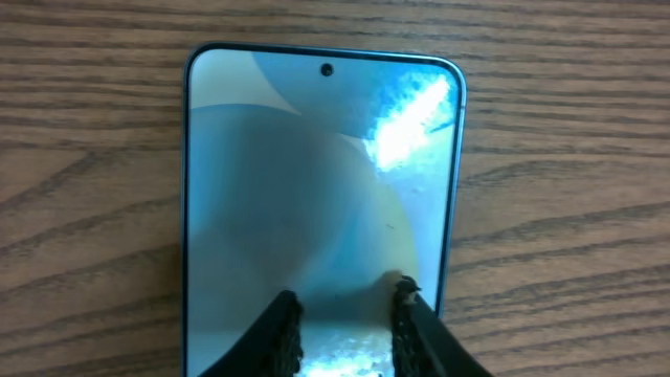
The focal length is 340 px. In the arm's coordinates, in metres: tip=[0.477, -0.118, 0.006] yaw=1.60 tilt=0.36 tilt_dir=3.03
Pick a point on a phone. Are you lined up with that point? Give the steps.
Phone: pixel (325, 126)
Where the gripper would land: (331, 302)
Offset right in the image: about -0.003 m
Offset up in the image: about 0.051 m
Image right, in the arm's axes = (cos(yaw), sin(yaw)) = (cos(1.60), sin(1.60)) = (-0.029, 1.000)
Image up, in the arm's axes = (-sin(yaw), cos(yaw)) = (-1.000, -0.029)
Move = offset right * image right + offset up * image up = -0.003 * (-0.029, 1.000) + 0.051 * (-1.000, -0.029) = (-0.051, -0.004) m
New position = tip + move = (0.477, -0.118) + (-0.051, -0.004) = (0.426, -0.122) m
Length of the move = sqrt((-0.051)^2 + (-0.004)^2) = 0.051 m
Lined up (within 0.02 m)? 0.051 >= 0.02, so no
